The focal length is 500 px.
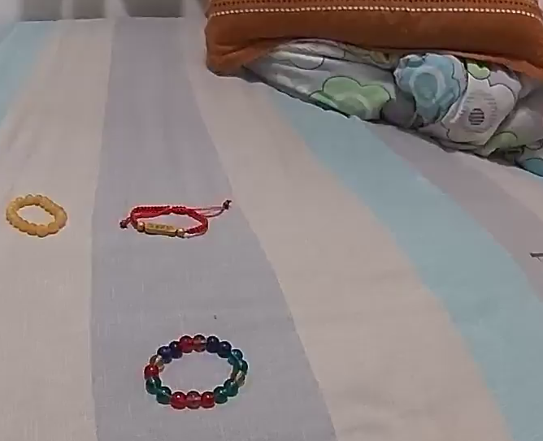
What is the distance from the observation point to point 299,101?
0.925 meters

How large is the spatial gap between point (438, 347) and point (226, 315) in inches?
6.97

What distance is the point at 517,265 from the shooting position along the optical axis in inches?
20.85

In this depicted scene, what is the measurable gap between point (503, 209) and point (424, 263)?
0.258 meters

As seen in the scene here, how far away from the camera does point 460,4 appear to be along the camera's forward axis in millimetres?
756

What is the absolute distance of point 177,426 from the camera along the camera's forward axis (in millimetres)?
278

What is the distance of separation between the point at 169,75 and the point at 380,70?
388 mm

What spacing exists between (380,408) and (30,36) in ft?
3.556

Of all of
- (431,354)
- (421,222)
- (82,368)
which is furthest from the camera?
(421,222)

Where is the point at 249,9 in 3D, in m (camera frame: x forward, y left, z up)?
(0.869, 0.019, 0.388)

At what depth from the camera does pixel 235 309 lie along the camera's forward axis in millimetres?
377

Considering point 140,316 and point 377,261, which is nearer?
point 140,316

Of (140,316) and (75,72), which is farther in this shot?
(75,72)

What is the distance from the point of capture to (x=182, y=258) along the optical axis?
0.418 metres

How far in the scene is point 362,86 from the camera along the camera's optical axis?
898 millimetres

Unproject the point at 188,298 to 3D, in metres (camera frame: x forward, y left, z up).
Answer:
(0.376, 0.063, -0.059)

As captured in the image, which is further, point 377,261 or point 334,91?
point 334,91

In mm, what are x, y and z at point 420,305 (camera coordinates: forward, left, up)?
(431, -135, -69)

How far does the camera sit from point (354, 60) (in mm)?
888

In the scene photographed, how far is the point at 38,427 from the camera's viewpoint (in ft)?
0.825

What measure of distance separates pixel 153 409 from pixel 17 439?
0.085m

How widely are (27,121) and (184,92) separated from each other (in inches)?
11.11

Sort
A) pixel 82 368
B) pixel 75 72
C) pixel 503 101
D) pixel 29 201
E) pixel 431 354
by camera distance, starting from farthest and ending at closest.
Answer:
pixel 75 72 → pixel 503 101 → pixel 29 201 → pixel 431 354 → pixel 82 368
